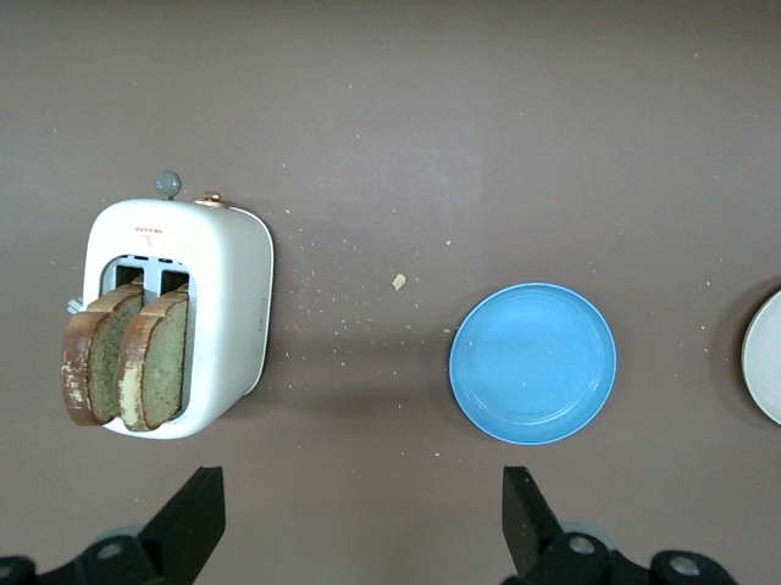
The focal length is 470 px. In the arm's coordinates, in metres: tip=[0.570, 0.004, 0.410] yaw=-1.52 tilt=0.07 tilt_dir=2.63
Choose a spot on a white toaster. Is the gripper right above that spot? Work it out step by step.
White toaster: at (233, 294)
Spot straight below the gripper: (398, 299)
Offset right in the picture ≈ -0.151 m
Offset up in the picture ≈ 0.027 m
Picture right, in the arm's axes = (cos(yaw), sin(yaw)) = (cos(-1.52), sin(-1.52)) = (0.051, -0.999)
Picture up, in the arm's axes = (-sin(yaw), cos(yaw)) = (0.999, 0.051)
Move = offset right · picture right + offset up · picture up = -0.151 · (0.051, -0.999) + 0.027 · (0.999, 0.051) = (0.019, 0.152) m
New position = tip + move = (0.570, 0.004) + (0.019, 0.152) = (0.589, 0.156) m
Length of the move = √(0.019² + 0.152²) = 0.153 m
Lined up (within 0.02 m)? 0.153 ≥ 0.02, so no
